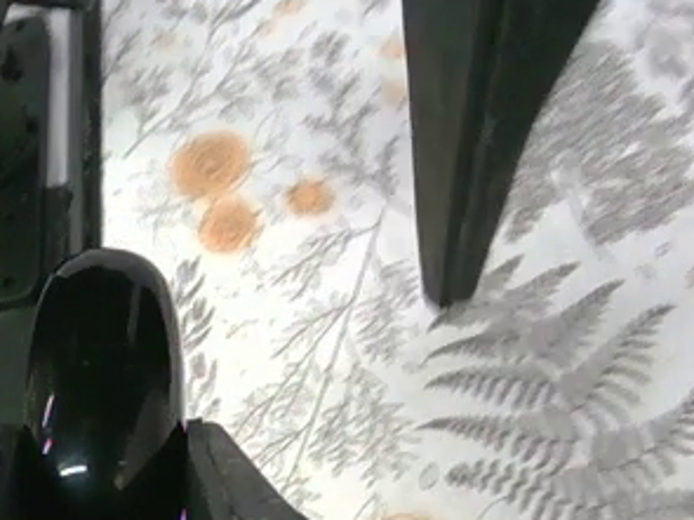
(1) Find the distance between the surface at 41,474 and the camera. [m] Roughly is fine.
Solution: I'd estimate 0.13m.
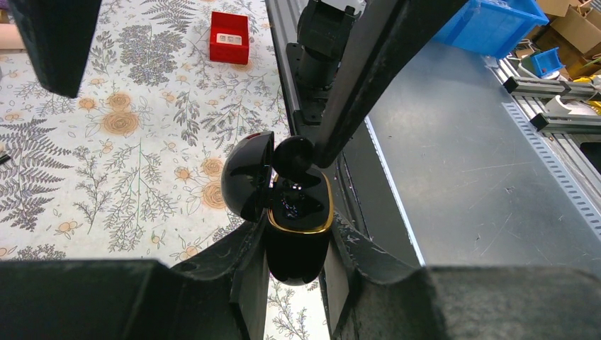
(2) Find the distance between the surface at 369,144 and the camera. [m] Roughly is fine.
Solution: I'd estimate 0.49m.
